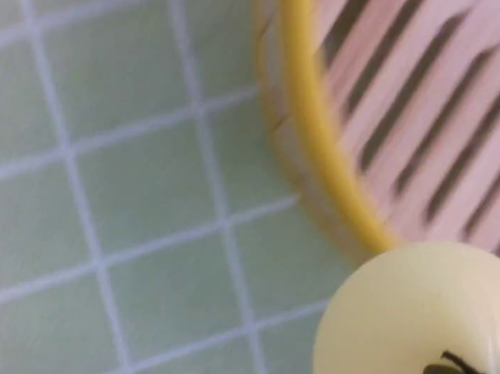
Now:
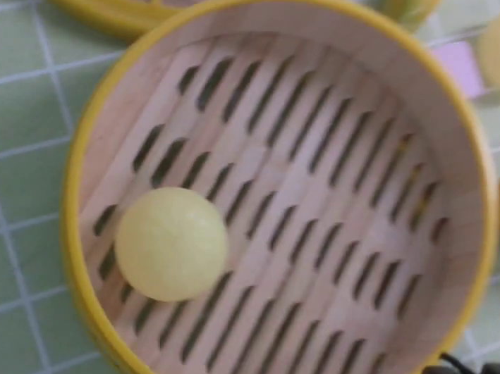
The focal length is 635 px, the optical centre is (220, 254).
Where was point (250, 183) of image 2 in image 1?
out of view
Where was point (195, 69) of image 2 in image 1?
out of view
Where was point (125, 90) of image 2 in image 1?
out of view
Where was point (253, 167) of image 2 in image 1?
out of view
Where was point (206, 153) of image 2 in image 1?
out of view
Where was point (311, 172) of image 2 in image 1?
out of view
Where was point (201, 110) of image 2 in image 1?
out of view
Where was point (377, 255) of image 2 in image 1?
out of view
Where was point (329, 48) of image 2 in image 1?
out of view
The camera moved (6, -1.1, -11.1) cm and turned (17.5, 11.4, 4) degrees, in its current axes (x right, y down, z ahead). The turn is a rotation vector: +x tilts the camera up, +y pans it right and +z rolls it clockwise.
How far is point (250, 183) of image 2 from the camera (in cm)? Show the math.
Same point in image 1: out of view, so can't triangulate
Depth by eye ≈ 35.3 cm
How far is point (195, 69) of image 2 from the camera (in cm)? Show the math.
Same point in image 1: out of view, so can't triangulate
Depth by eye ≈ 35.2 cm
